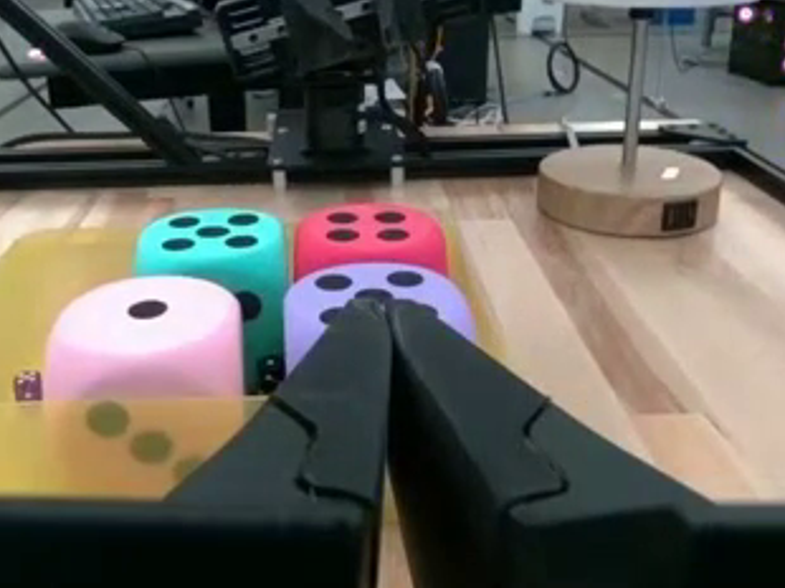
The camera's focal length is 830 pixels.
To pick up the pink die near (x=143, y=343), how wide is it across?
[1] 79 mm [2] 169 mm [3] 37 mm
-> 1
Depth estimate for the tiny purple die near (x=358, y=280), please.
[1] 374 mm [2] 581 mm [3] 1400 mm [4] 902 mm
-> 1
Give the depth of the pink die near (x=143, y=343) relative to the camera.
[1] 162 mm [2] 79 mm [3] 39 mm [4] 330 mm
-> 4
